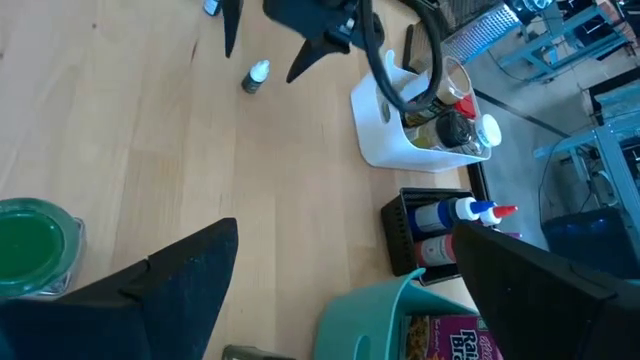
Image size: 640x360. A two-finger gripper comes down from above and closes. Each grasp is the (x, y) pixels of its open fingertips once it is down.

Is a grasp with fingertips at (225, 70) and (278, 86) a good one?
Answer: Yes

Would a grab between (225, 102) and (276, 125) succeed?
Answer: No

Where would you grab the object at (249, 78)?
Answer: [[232, 73], [272, 88]]

